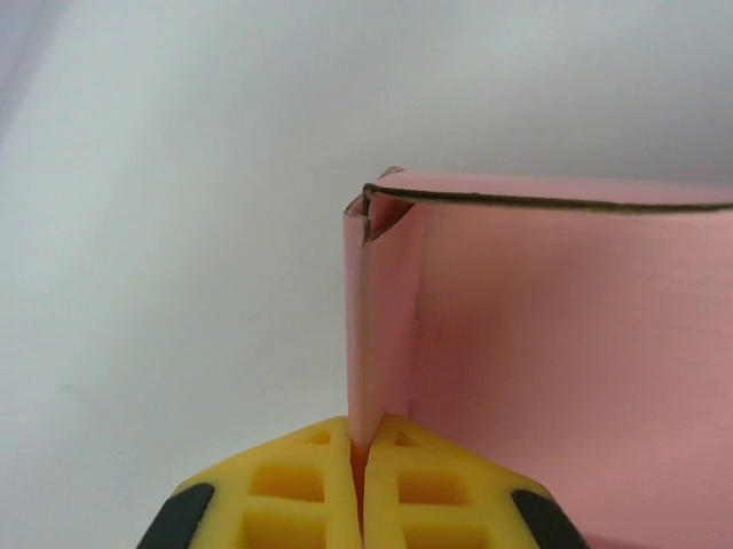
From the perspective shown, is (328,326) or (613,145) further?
(328,326)

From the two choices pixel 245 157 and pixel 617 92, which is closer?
pixel 617 92

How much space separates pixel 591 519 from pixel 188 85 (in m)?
0.258

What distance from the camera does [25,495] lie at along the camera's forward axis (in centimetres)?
34.6

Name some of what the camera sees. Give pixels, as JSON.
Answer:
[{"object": "thin pink wall", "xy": [378, 321]}]

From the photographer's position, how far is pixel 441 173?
0.527ft

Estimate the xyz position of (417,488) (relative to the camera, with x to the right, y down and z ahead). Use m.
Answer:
(0.009, 0.034, 0.071)

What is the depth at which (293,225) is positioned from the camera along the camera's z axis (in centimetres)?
20.1

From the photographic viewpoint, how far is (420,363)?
0.146m

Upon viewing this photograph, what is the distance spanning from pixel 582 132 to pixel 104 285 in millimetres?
276

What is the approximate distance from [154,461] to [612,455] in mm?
241

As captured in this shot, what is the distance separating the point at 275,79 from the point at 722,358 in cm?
19.6

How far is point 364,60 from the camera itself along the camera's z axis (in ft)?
0.590

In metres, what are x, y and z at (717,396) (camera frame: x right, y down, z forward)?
(0.099, 0.034, 0.124)

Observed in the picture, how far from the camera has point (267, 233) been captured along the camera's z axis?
20.9cm

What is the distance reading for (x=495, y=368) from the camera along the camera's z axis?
0.455 feet

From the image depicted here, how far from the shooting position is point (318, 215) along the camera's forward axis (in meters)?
0.194

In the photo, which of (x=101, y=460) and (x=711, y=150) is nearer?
(x=711, y=150)
